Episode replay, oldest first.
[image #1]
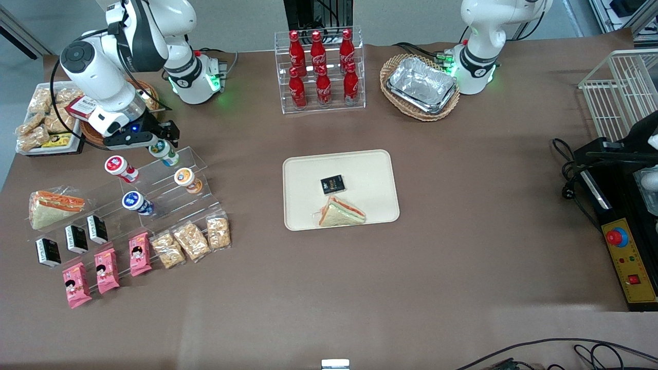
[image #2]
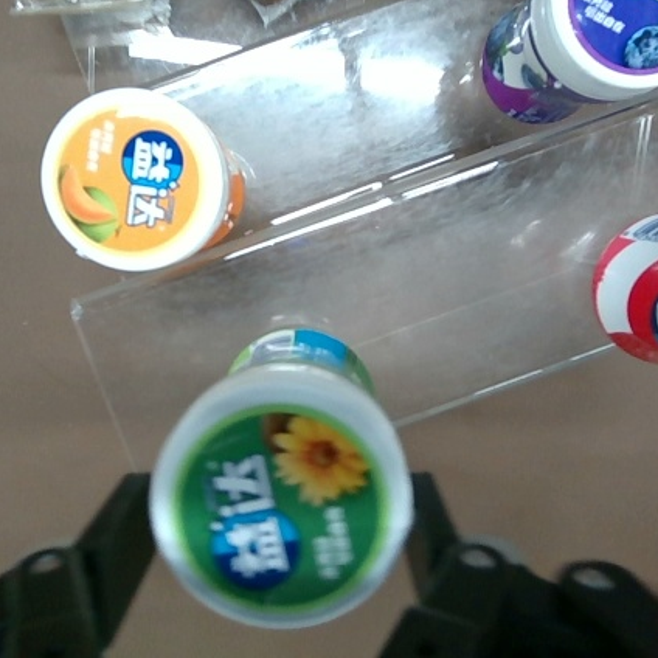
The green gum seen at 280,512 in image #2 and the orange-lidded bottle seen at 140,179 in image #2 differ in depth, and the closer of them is the green gum.
